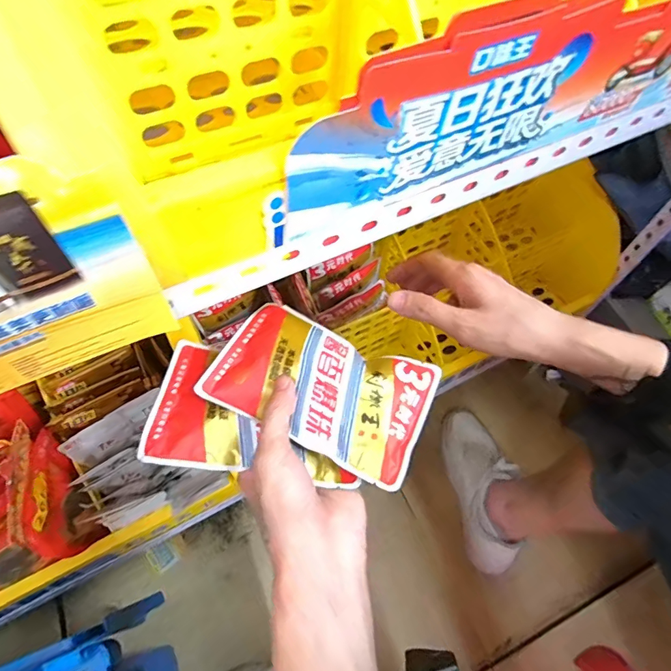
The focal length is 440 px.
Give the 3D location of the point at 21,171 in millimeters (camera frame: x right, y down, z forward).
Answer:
(-101, -53, 141)

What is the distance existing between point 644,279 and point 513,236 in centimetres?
22.6

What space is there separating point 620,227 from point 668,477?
428 mm

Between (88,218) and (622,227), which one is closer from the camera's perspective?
(88,218)

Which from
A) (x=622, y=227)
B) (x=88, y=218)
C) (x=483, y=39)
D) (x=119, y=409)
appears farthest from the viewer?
(x=622, y=227)

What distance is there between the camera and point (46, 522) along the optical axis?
45.9 cm

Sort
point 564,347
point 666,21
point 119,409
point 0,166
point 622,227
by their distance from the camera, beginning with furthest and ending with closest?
point 622,227 → point 119,409 → point 564,347 → point 666,21 → point 0,166

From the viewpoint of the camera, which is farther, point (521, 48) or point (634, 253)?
point (634, 253)

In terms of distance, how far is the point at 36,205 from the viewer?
15.2 cm

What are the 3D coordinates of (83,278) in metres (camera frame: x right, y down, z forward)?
(-0.105, -0.024, 0.183)

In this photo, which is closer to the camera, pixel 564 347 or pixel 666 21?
pixel 666 21

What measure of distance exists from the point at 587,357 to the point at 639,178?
472 millimetres

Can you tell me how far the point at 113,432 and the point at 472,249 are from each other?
0.609 meters

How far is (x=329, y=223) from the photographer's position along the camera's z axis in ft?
0.780

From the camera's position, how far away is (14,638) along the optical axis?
2.255ft

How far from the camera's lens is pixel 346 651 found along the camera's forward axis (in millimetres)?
234

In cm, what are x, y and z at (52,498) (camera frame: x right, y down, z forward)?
(-31.5, 18.2, 48.7)

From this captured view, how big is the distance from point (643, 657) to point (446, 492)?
38.3cm

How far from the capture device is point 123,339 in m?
0.221

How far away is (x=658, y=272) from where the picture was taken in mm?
730

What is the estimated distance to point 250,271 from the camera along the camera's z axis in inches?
9.16

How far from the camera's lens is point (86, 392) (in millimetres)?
505

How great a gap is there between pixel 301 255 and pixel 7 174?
0.135 m
